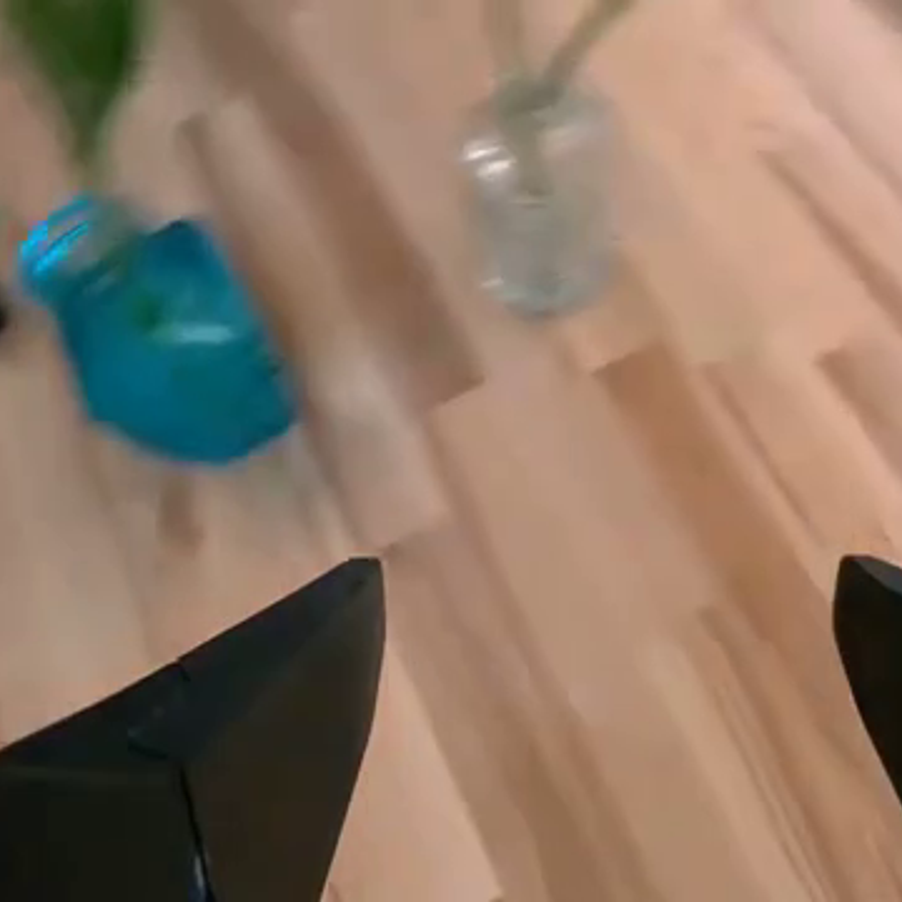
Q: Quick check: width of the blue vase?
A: approx. 6.5 cm
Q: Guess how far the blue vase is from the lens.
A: approx. 27.7 cm
